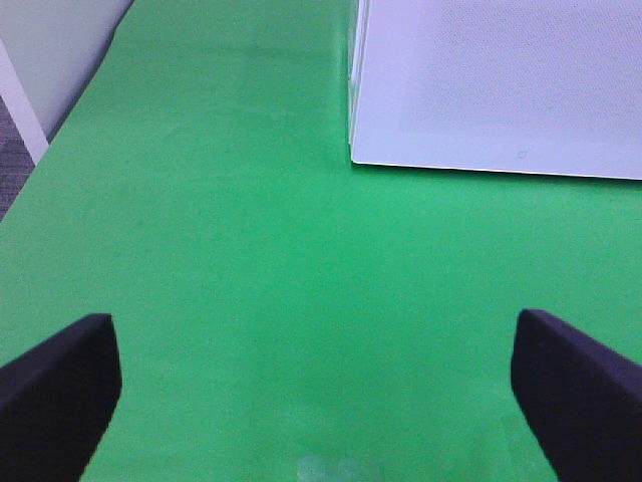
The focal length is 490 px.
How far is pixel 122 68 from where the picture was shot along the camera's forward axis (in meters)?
0.60

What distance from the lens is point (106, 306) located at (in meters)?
0.39

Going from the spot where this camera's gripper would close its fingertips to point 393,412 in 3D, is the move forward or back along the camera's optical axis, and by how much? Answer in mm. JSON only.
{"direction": "forward", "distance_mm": 223}

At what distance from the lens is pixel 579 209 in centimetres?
47.0

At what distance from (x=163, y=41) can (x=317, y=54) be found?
20.2 centimetres

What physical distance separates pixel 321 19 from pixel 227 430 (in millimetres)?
555

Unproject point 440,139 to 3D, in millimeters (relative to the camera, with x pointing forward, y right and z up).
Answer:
(460, 113, 74)

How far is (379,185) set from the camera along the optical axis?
0.49 metres

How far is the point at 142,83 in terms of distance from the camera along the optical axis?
1.923ft

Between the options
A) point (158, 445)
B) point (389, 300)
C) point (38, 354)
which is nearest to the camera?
point (38, 354)

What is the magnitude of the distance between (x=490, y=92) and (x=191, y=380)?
0.33 meters

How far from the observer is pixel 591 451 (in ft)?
0.30

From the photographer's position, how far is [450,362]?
0.37 meters

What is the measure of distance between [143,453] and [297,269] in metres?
0.17

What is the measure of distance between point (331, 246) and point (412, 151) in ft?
0.41

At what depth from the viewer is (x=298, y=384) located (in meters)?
0.35

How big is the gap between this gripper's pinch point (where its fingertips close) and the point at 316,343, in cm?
26.3

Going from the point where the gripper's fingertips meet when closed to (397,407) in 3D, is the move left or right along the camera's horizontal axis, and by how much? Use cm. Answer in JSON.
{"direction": "right", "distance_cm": 5.5}

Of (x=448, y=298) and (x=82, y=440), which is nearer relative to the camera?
(x=82, y=440)

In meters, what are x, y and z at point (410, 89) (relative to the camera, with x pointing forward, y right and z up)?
(0.421, 0.078, 0.110)

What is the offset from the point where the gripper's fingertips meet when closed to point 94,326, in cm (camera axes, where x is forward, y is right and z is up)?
(-1.3, -4.8, 0.9)

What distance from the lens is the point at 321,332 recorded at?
382 mm

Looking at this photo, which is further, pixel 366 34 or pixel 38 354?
pixel 366 34

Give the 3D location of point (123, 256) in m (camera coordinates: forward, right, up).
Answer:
(0.425, -0.167, -0.032)

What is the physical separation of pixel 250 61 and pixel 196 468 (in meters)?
0.47

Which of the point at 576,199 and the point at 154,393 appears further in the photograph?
the point at 576,199

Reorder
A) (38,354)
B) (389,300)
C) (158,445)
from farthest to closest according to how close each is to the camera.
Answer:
1. (389,300)
2. (158,445)
3. (38,354)
